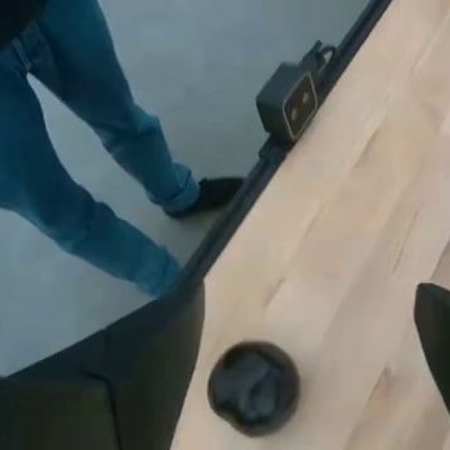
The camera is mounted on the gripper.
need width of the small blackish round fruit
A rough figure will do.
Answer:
5 cm
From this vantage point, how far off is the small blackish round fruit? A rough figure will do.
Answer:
24 cm
